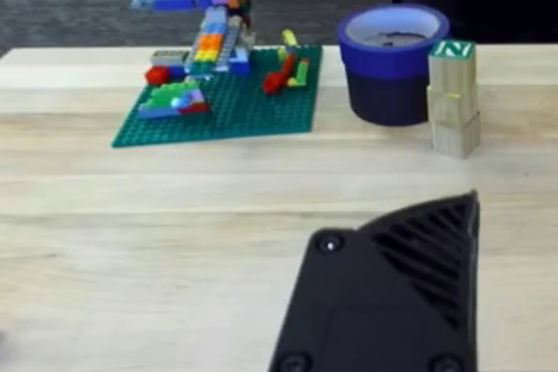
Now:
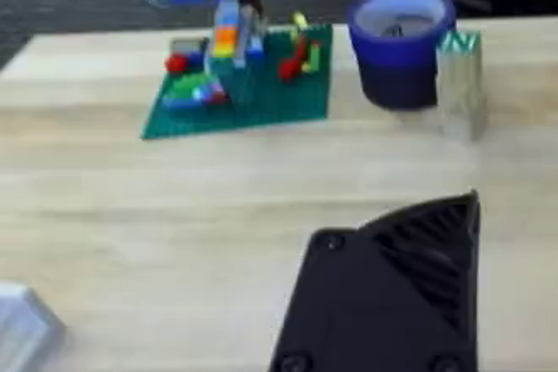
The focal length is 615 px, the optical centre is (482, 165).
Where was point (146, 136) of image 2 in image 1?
[117, 143]
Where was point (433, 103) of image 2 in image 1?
[424, 119]
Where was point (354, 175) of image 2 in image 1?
[336, 185]
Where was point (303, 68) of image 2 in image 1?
[289, 83]
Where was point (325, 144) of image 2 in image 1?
[308, 155]
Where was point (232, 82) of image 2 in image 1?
[214, 93]
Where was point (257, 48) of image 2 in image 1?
[243, 59]
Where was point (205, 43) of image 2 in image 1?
[187, 54]
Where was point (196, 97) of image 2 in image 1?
[175, 106]
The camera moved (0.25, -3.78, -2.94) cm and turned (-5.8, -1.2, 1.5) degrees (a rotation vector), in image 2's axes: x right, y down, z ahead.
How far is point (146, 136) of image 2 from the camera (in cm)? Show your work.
Same point in image 1: (117, 143)
Lens distortion: small
Without the rotation = (117, 143) rotated by (5.8, 1.2, -1.5) degrees = (130, 90)
Shift in y = 90 - 136 = -46 px
Pixels from centre = 90 - 165 = -75 px
Depth = (focal length × move down - pixels from centre × move ahead) / shift = (615 × (-3.78) - (-75) × (-2.94)) / (-46) = (-2324.7 - 220.5) / (-46) = -2545.2 / (-46) = 55.3 cm
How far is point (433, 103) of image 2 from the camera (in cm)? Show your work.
Same point in image 1: (424, 119)
Lens distortion: small
Without the rotation = (424, 119) rotated by (5.8, 1.2, -1.5) degrees = (434, 57)
Shift in y = 57 - 103 = -46 px
Pixels from centre = 57 - 165 = -108 px
Depth = (focal length × move down - pixels from centre × move ahead) / shift = (615 × (-3.78) - (-108) × (-2.94)) / (-46) = (-2324.7 - 317.52) / (-46) = -2642.22 / (-46) = 57.4 cm
